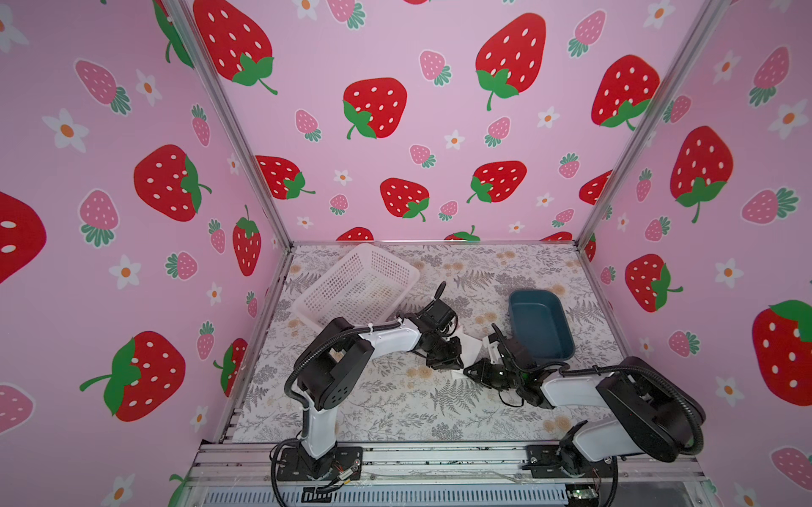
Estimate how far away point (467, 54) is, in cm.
79.0
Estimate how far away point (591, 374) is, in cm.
54.5
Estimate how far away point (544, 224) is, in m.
1.215
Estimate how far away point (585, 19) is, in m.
0.736
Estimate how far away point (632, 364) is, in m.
0.502
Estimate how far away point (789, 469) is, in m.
0.567
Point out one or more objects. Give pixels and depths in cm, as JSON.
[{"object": "dark teal plastic bin", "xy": [539, 319], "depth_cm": 101.0}, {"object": "aluminium frame rail", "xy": [344, 467], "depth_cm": 73.5}]
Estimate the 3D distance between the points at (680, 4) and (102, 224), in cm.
129.7
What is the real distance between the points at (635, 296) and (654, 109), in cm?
54.5
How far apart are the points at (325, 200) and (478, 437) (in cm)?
91.1
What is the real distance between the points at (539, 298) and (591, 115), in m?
0.566
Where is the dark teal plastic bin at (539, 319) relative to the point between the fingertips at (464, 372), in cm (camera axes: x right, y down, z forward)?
26.0, -13.7, 11.3
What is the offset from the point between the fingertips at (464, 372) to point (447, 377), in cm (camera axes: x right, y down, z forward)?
-5.0, 1.6, -0.4
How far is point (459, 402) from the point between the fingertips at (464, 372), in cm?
8.6
